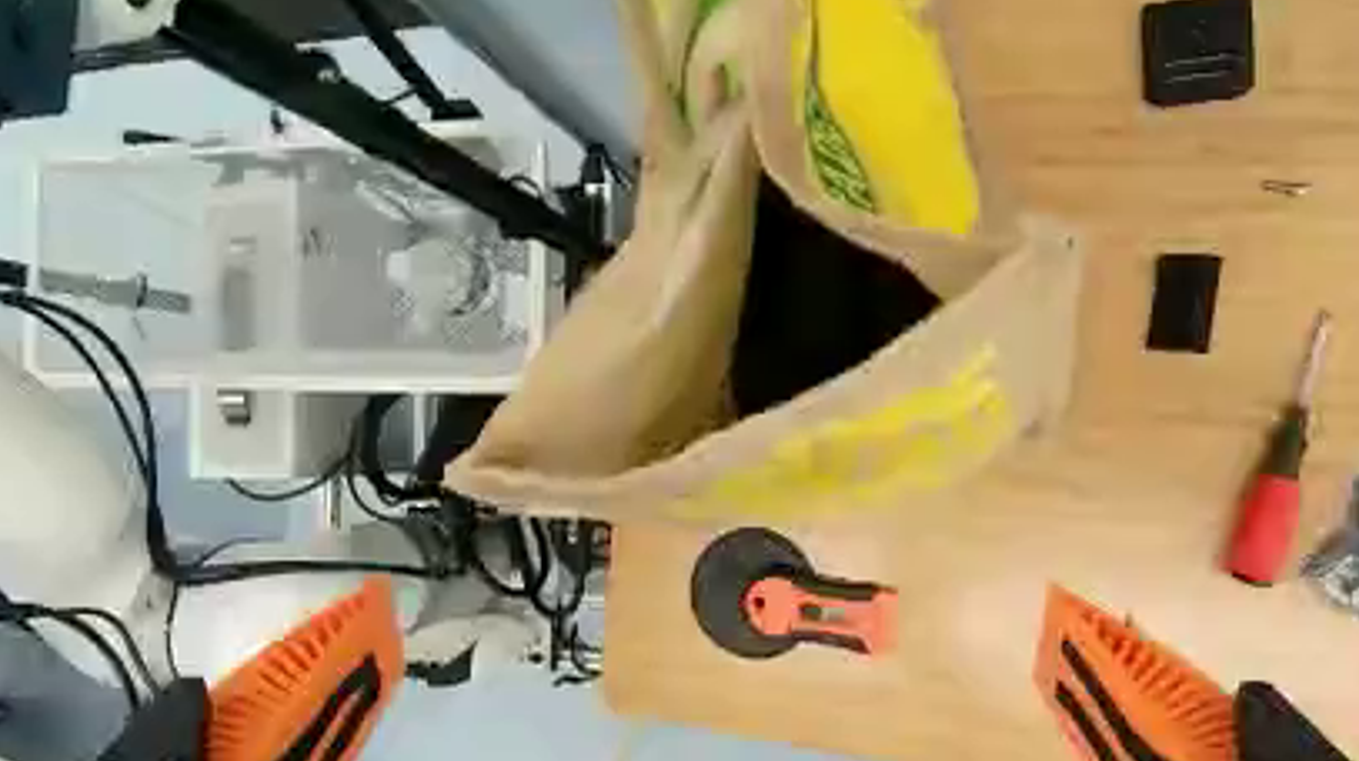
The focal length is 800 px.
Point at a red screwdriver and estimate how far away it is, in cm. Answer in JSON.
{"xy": [1260, 549], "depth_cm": 47.7}
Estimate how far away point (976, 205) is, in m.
0.506
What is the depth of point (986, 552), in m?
0.542
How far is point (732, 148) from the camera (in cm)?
29.0
